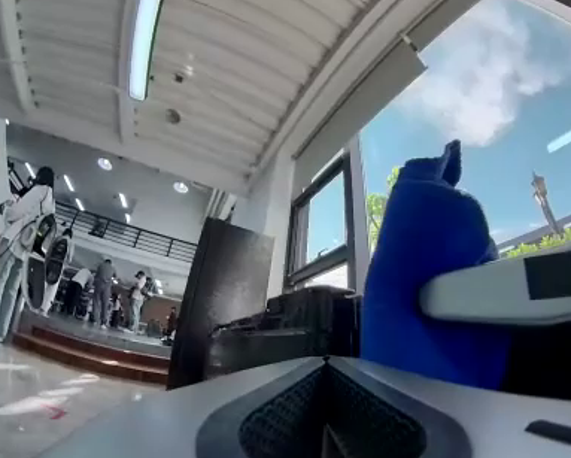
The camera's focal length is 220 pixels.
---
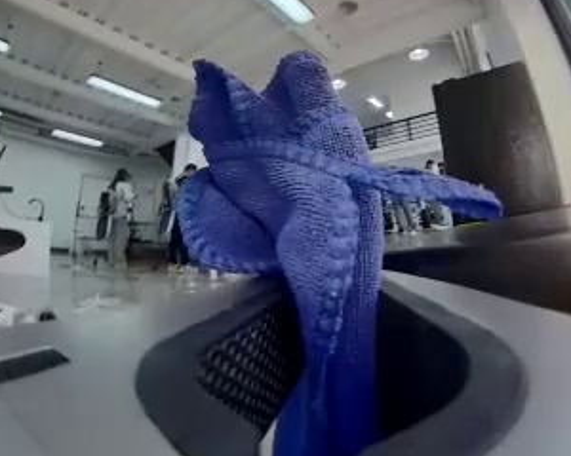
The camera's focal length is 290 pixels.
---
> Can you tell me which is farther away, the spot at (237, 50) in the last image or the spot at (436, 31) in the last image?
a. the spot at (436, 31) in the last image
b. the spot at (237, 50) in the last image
b
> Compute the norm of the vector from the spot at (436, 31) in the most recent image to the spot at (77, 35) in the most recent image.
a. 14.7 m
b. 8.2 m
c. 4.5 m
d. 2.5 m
c
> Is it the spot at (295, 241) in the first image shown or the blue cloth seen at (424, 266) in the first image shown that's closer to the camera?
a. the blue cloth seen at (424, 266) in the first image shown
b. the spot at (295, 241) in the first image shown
a
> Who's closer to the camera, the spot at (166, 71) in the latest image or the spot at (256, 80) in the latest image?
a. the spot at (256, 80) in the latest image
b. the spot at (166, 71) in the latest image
b
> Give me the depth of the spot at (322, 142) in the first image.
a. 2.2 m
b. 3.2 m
a
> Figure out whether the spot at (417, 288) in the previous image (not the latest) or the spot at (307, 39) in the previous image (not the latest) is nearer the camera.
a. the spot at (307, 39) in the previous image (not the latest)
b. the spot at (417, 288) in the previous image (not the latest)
b
